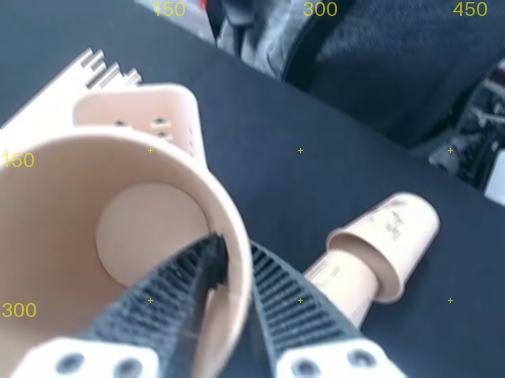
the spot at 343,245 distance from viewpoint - 32.1 cm
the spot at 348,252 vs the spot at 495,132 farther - The spot at 495,132
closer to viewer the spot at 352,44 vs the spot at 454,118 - The spot at 352,44
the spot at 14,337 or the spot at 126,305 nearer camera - The spot at 126,305
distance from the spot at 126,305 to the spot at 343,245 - 25.8 cm
